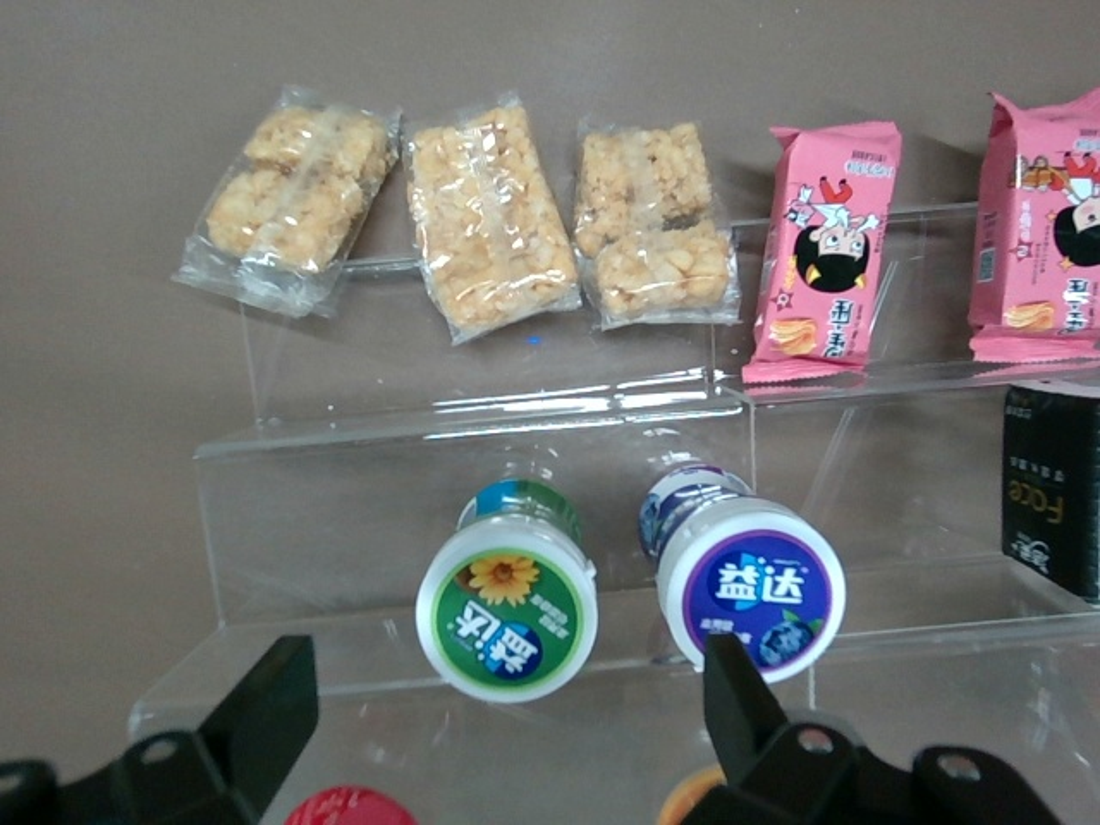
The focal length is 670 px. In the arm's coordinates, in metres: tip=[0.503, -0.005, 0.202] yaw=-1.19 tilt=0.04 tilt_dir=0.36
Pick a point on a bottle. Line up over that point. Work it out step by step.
Bottle: pixel (511, 605)
Where the gripper would land: (525, 581)
Offset right in the image: about -0.005 m
Offset up in the image: about -0.007 m
Image right, in the arm's axes = (cos(yaw), sin(yaw)) = (cos(-1.19), sin(-1.19)) = (0.372, -0.928)
Image up, in the arm's axes = (-sin(yaw), cos(yaw)) = (0.928, 0.372)
Move = offset right * image right + offset up * image up = -0.005 * (0.372, -0.928) + (-0.007) * (0.928, 0.372) = (-0.008, 0.002) m
New position = tip + move = (0.503, -0.005) + (-0.008, 0.002) = (0.495, -0.003) m
Length of the move = sqrt((-0.008)^2 + 0.002^2) = 0.008 m
Lined up to begin with (within 0.02 m)? 0.008 < 0.02, so yes
